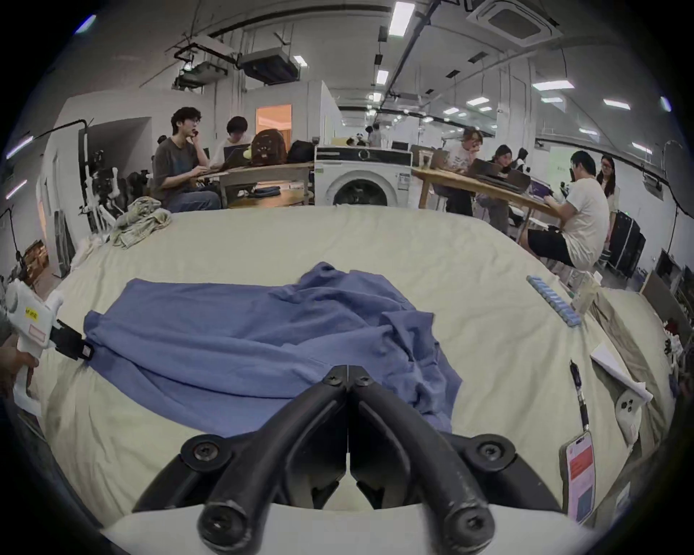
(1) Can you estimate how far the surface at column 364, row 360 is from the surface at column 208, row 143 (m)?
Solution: ~6.50 m.
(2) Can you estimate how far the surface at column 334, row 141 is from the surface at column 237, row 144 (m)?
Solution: ~5.14 m.
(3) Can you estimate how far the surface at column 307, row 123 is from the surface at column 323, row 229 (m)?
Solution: ~5.91 m.
